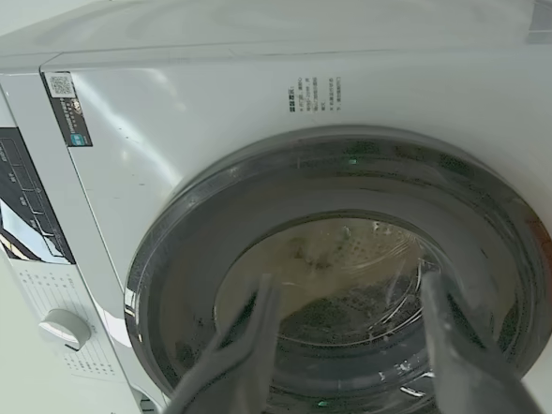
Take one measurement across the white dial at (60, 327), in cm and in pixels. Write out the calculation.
Physical span ≈ 5.3 cm
Opposite edges: (44, 318), (86, 341)
Span in pixels = √((86 − 44)² + (341 − 318)²) = 48 px
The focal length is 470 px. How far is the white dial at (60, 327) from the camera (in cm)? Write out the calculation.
Distance from the camera = focal length × physical span ÷ span in pixels = 470 × 5.3 ÷ 48 = 51.9 cm
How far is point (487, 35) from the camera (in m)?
0.43
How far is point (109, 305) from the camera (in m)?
0.53
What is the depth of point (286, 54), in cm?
38.4
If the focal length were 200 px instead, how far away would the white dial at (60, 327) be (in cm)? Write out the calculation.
Distance from the camera = focal length × physical span ÷ span in pixels = 200 × 5.3 ÷ 48 = 22.1 cm
